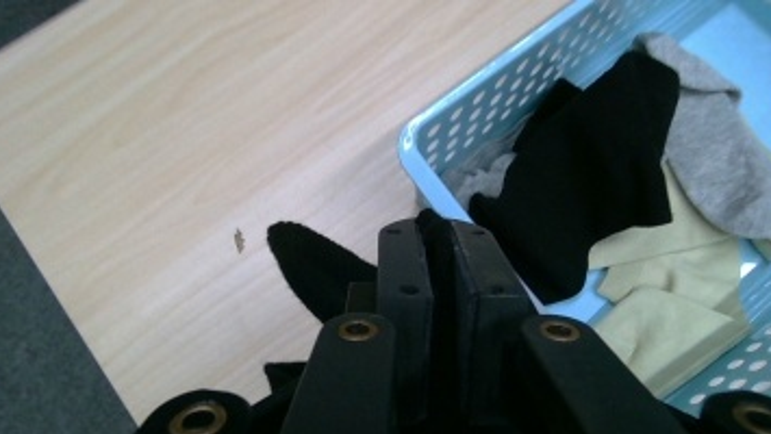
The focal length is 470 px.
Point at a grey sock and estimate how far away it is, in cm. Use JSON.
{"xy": [737, 187], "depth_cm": 28.1}
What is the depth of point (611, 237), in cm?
28.7
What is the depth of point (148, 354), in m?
0.29
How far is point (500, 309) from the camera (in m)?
0.08
